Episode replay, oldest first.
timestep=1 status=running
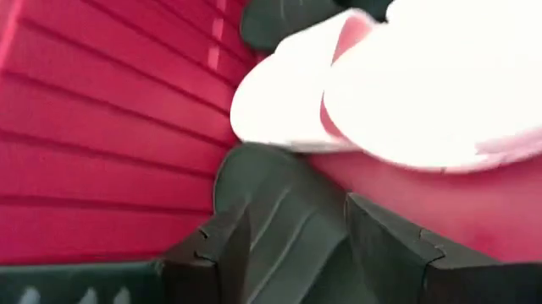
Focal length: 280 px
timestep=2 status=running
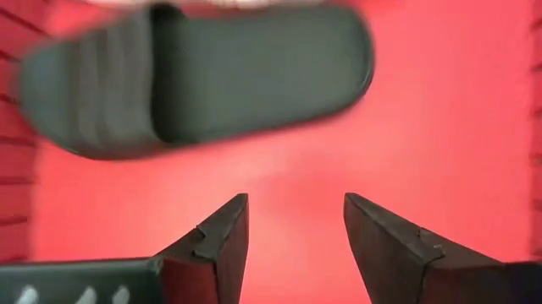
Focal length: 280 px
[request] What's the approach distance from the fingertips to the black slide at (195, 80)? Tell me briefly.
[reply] Roughly 99 millimeters ahead of the tips.
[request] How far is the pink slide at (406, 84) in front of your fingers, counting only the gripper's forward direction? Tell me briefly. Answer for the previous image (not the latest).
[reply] 49 millimeters ahead.
